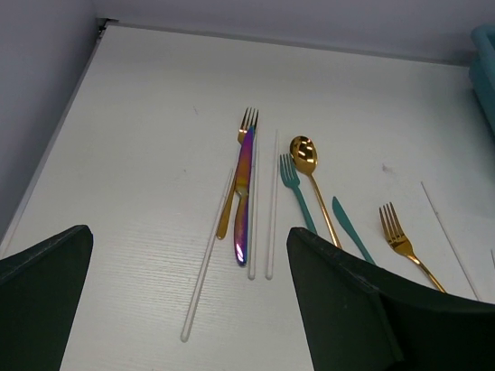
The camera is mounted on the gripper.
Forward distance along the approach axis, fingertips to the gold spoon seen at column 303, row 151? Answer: 0.269 metres.
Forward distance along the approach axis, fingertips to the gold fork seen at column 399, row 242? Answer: 0.147 metres.
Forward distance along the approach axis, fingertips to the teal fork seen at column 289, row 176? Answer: 0.243 metres.
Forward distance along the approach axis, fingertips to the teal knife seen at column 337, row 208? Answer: 0.196 metres.
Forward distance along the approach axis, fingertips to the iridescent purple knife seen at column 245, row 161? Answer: 0.262 metres.
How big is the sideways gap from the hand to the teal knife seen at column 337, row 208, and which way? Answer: 0.181 metres to the right.
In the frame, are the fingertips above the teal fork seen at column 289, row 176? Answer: No.
